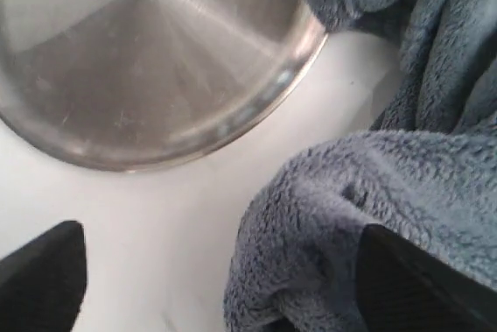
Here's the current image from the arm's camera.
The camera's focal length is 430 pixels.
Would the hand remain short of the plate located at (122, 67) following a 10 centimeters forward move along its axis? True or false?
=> True.
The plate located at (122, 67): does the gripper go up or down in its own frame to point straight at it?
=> It's up.
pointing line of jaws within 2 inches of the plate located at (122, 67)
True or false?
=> False.
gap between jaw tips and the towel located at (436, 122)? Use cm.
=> I'd put it at 13.6 centimeters.
